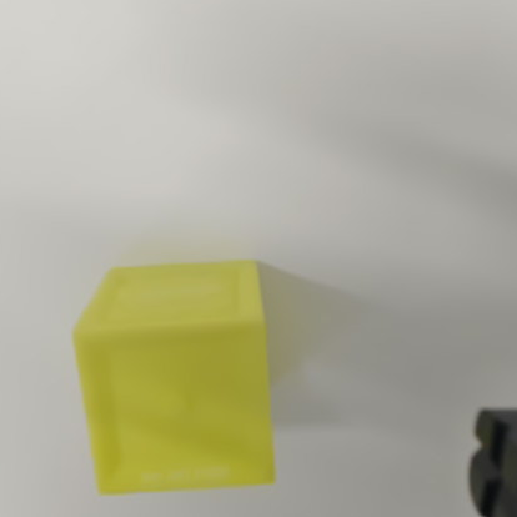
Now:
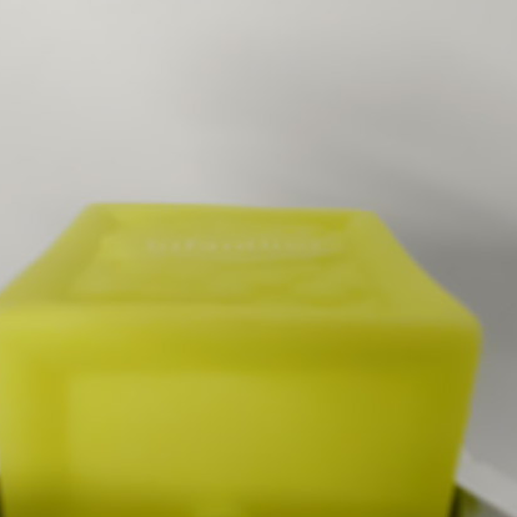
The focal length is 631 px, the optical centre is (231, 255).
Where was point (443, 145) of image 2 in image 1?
[434, 255]
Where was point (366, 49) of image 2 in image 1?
[330, 156]
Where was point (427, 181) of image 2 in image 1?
[419, 296]
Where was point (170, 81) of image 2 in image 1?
[105, 214]
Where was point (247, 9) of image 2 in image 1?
[185, 126]
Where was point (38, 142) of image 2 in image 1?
out of view
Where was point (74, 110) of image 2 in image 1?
out of view
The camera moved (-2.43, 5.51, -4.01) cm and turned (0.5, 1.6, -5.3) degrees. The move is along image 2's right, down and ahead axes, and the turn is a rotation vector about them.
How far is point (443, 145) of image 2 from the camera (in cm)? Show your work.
In image 1: (434, 255)
Lens distortion: small
Without the rotation = (434, 255) rotated by (-0.5, -1.6, 5.3) degrees = (414, 278)
Parallax in y = 278 - 145 = 133 px
Pixels from centre = 278 - 255 = 23 px
Depth = (focal length * move down - pixels from centre * move ahead) / parallax = (631 * 5.51 - 23 * (-4.01)) / 133 = (3476.81 - (-92.23)) / 133 = 3569.04 / 133 = 26.8 cm
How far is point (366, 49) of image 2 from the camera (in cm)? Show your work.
In image 1: (330, 156)
Lens distortion: small
Without the rotation = (330, 156) rotated by (-0.5, -1.6, 5.3) degrees = (320, 171)
Parallax in y = 171 - 49 = 122 px
Pixels from centre = 171 - 255 = -84 px
Depth = (focal length * move down - pixels from centre * move ahead) / parallax = (631 * 5.51 - (-84) * (-4.01)) / 122 = (3476.81 - 336.84) / 122 = 3139.97 / 122 = 25.7 cm
